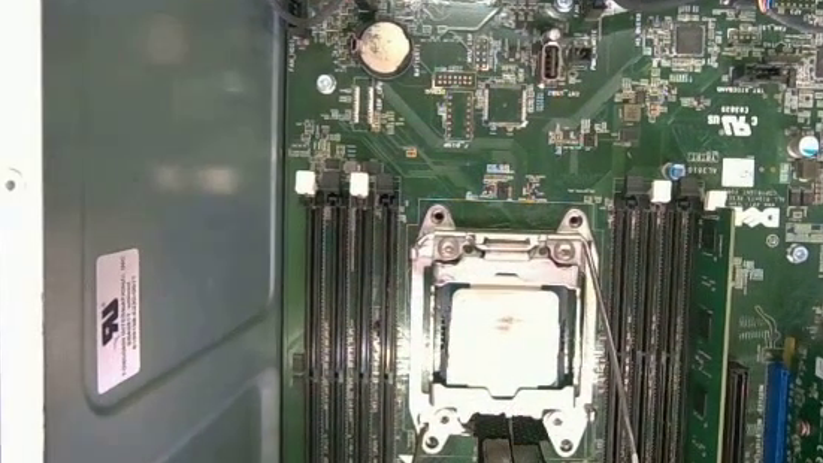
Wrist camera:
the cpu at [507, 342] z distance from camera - 23.9 centimetres
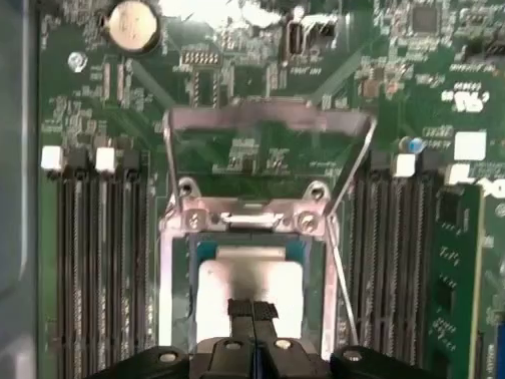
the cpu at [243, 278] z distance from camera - 16.4 centimetres
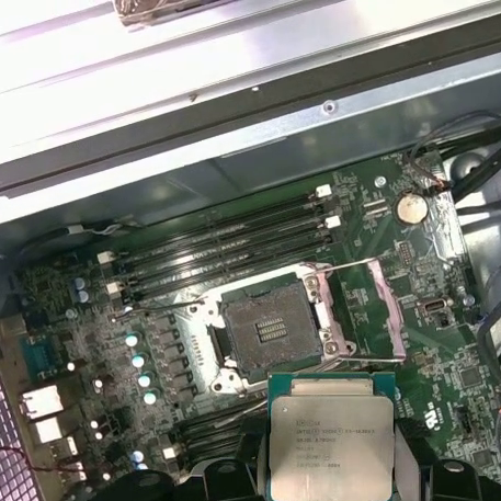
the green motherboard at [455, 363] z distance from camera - 30.1 centimetres
